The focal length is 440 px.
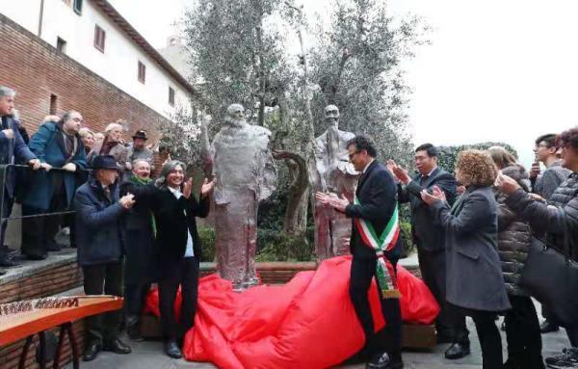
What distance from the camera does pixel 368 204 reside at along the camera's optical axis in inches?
135

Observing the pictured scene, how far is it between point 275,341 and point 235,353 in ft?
1.20

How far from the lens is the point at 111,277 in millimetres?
4047

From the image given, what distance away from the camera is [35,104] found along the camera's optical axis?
1080 centimetres

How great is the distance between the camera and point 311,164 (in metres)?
6.02

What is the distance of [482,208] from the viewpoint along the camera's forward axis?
9.73ft

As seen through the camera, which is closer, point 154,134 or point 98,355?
point 98,355

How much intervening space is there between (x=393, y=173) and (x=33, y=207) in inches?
138

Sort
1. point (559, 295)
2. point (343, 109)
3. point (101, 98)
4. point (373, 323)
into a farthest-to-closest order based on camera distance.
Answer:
1. point (101, 98)
2. point (343, 109)
3. point (373, 323)
4. point (559, 295)

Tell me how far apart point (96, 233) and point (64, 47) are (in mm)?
15132

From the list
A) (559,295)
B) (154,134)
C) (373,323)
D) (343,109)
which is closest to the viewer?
(559,295)

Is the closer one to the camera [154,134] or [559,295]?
[559,295]

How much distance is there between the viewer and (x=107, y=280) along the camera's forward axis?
4.04 m

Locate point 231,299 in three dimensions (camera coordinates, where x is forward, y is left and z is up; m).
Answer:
(4.36, 0.57, -1.13)

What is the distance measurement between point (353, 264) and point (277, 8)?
6592 millimetres

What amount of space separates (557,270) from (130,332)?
149 inches

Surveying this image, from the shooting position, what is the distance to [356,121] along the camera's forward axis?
864cm

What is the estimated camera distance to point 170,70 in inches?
966

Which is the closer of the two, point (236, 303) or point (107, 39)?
point (236, 303)

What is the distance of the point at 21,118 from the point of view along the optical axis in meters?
10.4

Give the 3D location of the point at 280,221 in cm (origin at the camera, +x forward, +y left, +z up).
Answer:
(1025, 19, -85)

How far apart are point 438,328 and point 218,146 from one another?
128 inches

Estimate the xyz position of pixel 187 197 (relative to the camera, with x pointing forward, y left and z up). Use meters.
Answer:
(4.12, 0.95, -0.12)
